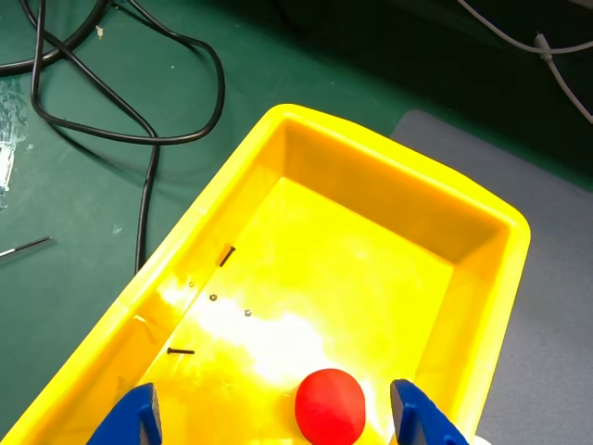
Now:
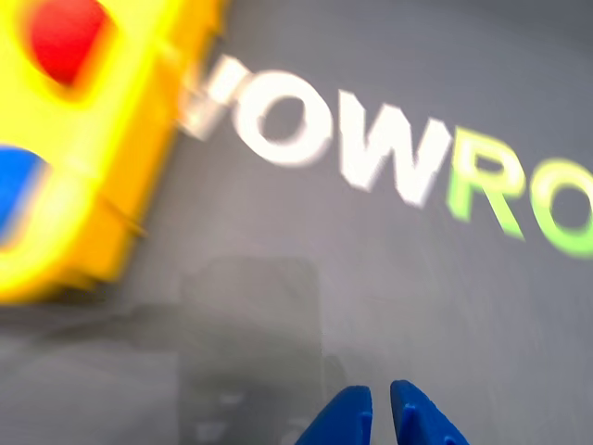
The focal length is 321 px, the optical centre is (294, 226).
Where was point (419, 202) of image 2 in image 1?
out of view
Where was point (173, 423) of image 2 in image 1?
out of view
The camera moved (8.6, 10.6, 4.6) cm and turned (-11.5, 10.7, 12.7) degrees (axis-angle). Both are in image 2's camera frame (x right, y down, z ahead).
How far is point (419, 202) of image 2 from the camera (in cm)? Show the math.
Same point in image 1: out of view, so can't triangulate
Depth: about 16.6 cm
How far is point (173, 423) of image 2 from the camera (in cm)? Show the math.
Same point in image 1: out of view, so can't triangulate
Depth: about 13.0 cm
